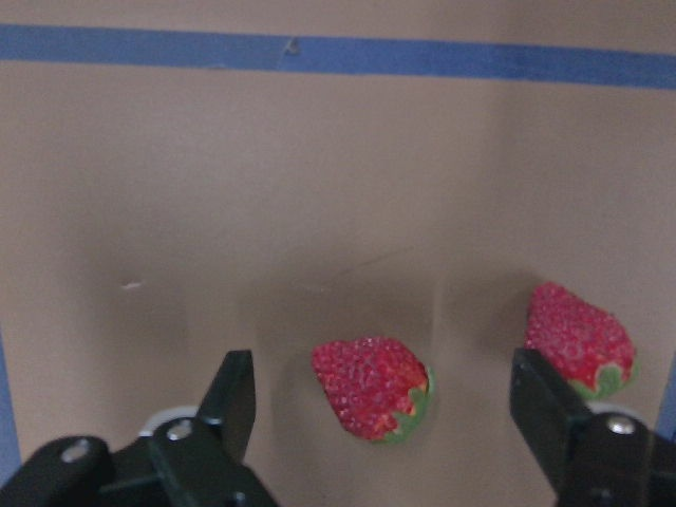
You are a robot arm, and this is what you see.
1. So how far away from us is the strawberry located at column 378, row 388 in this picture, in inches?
About 5.6 inches.
